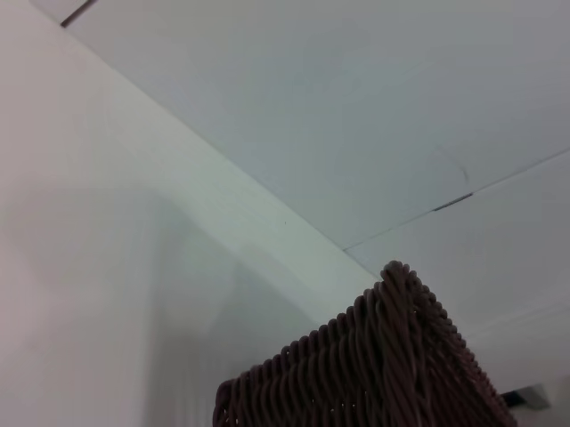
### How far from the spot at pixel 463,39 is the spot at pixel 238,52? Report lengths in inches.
around 7.4 inches

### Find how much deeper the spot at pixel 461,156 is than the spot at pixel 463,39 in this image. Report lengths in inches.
around 4.0 inches

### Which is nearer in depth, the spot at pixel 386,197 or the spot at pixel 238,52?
the spot at pixel 238,52

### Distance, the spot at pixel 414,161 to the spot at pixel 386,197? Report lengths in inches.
around 2.3 inches

